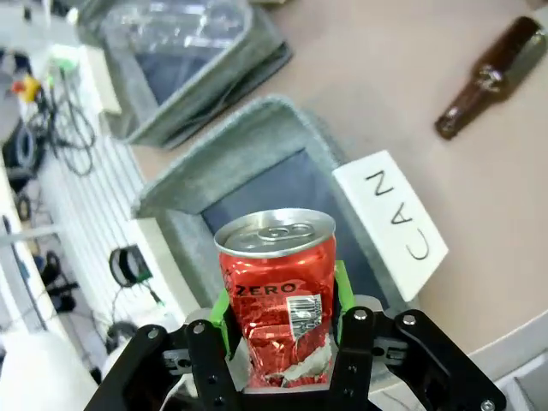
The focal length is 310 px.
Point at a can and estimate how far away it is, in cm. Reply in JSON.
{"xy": [276, 256], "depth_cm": 10.9}
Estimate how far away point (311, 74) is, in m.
0.344
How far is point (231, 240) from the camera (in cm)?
12.3
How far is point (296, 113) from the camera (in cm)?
25.4
